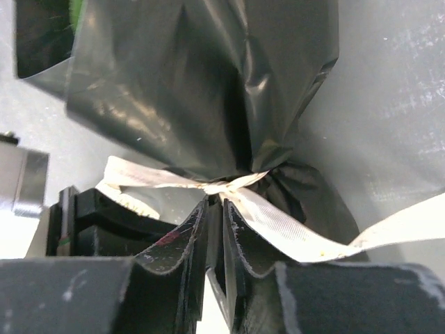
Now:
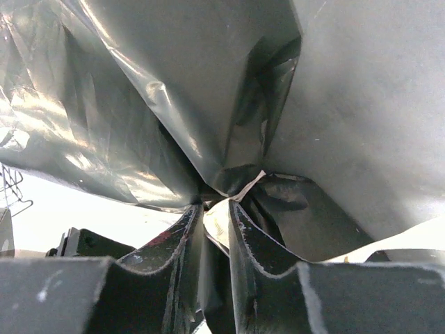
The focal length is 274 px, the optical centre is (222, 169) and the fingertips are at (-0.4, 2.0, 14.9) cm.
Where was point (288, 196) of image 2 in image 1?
[302, 179]
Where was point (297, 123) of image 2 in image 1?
[310, 122]
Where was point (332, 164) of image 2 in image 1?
[335, 159]
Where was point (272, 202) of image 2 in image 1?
[290, 182]
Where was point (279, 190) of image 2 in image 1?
[295, 173]
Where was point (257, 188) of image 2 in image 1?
[277, 170]
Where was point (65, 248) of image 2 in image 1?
[77, 205]
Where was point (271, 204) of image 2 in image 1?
[289, 184]
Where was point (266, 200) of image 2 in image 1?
[285, 180]
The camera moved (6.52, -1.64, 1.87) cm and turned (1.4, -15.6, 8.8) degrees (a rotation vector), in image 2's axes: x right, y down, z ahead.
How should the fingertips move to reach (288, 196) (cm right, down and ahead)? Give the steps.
Match in image 1: (302, 179)
Lens distortion: small
Without the rotation = (302, 179) rotated by (-1.4, 15.6, -8.8) degrees = (393, 167)
Shift in x = 393 − 288 = 105 px
Pixels from centre = 393 − 222 = 171 px
Depth = (focal length × move right − pixels from centre × move ahead) ÷ shift = (274 × 6.52 − 171 × 1.87) ÷ 105 = (1786.48 − 319.77) ÷ 105 = 1466.71 ÷ 105 = 14.0 cm
Right of the camera = (x − centre x) × depth ÷ focal length = (288 − 222) × 14.0 ÷ 274 = 3.4 cm
Down from the camera = (y − centre y) × depth ÷ focal length = (196 − 169) × 14.0 ÷ 274 = 1.4 cm
From the fingertips = (right, down, depth) − fingertips = (3.4, 1.4, 14.0) − (-0.4, 2.0, 14.9) = (3.8, -0.6, -0.9) cm
Between the fingers? maybe
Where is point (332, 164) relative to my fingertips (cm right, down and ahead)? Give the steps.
Match in image 1: (335, 159)
Lens distortion: small
Without the rotation = (335, 159) rotated by (-1.4, 15.6, -8.8) degrees = (432, 138)
Shift in x = 432 − 332 = 100 px
Pixels from centre = 432 − 222 = 210 px
Depth = (focal length × move right − pixels from centre × move ahead) ÷ shift = (274 × 6.52 − 210 × 1.87) ÷ 100 = (1786.48 − 392.7) ÷ 100 = 1393.78 ÷ 100 = 13.9 cm
Right of the camera = (x − centre x) × depth ÷ focal length = (332 − 222) × 13.9 ÷ 274 = 5.6 cm
Down from the camera = (y − centre y) × depth ÷ focal length = (164 − 169) × 13.9 ÷ 274 = -0.3 cm
From the fingertips = (right, down, depth) − fingertips = (5.6, -0.3, 13.9) − (-0.4, 2.0, 14.9) = (6.0, -2.3, -1.0) cm
Between the fingers? no
